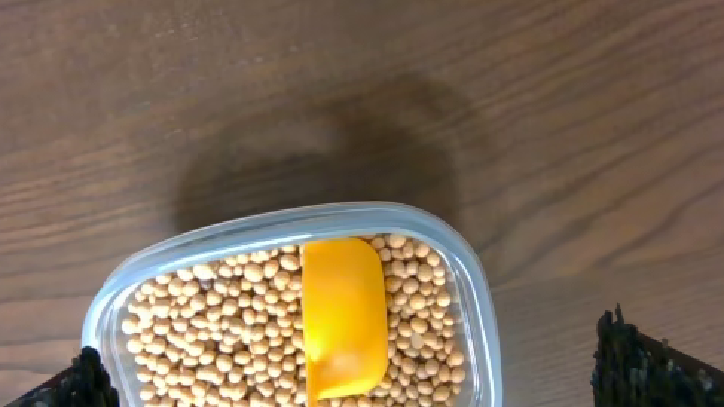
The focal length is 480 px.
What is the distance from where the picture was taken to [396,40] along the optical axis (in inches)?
9.31

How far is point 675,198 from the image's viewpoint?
0.26m

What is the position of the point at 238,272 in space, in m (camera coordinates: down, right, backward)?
(0.029, -0.051, -0.198)

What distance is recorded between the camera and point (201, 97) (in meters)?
0.24

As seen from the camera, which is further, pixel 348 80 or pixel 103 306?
pixel 348 80

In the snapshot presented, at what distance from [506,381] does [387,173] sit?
5.30 inches

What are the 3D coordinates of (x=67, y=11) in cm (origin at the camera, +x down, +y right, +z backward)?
(-9.5, -14.5, -22.9)

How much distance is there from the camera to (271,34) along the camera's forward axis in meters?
0.23

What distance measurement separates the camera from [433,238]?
0.18 m

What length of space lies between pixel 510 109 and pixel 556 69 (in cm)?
2.9

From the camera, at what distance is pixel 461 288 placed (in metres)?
0.19

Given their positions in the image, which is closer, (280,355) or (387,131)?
(280,355)

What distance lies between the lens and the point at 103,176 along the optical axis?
24.3cm

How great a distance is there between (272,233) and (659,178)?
0.655 feet

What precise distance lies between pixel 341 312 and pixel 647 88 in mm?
188

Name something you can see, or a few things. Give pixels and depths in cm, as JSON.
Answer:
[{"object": "beans", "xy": [214, 352], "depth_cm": 20.1}]

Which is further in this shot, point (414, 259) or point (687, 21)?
point (687, 21)

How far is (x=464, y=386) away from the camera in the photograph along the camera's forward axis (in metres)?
0.21
